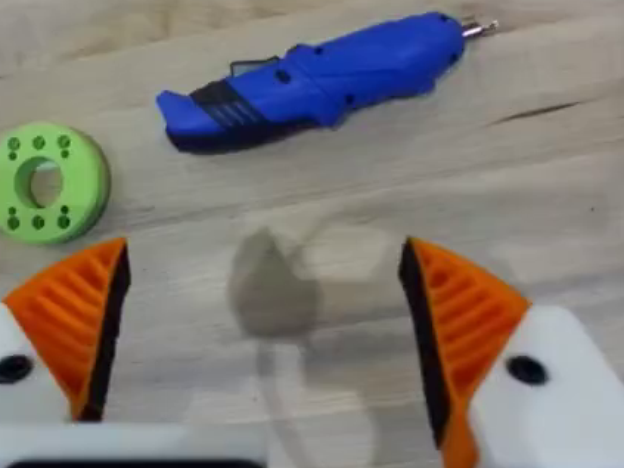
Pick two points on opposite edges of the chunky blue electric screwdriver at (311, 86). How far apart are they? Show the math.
True size ≈ 19.6 cm
Endpoints: (167, 125), (464, 45)
Size in pixels = √((464 − 167)² + (125 − 45)²) = 308 px
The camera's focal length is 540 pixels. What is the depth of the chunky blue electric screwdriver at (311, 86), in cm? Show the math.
Depth = focal length × true size ÷ size in pixels = 540 × 19.6 ÷ 308 = 34.4 cm
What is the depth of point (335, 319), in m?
0.37
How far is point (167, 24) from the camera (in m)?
0.40
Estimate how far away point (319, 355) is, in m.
0.37
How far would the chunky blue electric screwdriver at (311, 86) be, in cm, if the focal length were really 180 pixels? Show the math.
Depth = focal length × true size ÷ size in pixels = 180 × 19.6 ÷ 308 = 11.5 cm
